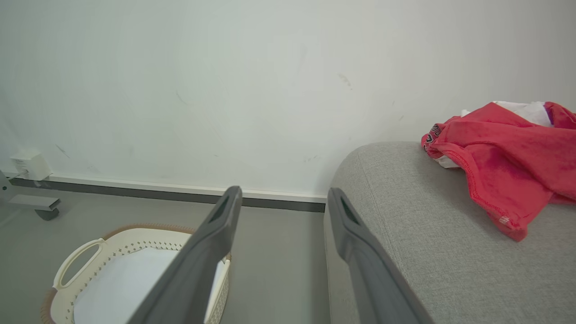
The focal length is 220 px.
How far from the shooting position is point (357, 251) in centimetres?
7.4

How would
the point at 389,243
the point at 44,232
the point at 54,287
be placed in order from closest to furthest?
the point at 389,243, the point at 54,287, the point at 44,232

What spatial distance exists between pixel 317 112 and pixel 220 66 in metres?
0.27

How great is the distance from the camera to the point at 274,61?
517 millimetres

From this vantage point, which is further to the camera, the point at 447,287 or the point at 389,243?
the point at 389,243

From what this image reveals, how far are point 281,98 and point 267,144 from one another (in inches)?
5.49

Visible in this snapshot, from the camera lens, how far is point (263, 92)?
1.837 ft

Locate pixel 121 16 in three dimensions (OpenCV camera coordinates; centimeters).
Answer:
(-38.2, -37.7, 48.5)

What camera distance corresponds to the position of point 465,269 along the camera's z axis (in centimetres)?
20.5

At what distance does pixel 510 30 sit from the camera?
1.402 ft

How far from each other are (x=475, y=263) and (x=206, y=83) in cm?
62.1

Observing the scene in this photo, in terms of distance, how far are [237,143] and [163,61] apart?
274mm

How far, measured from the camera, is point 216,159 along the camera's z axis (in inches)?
27.03

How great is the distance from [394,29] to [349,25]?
9.7cm

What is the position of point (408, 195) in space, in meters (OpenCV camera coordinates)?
(0.175, 0.023, 0.308)

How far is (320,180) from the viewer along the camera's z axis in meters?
0.70

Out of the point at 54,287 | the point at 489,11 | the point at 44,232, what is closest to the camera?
the point at 54,287

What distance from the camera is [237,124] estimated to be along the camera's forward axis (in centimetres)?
61.5

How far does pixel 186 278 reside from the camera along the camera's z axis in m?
0.06

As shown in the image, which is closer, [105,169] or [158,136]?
[158,136]

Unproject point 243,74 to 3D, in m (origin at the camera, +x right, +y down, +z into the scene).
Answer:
(-0.104, -0.259, 0.538)

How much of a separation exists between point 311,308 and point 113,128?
760 millimetres

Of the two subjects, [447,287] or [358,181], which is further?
[358,181]
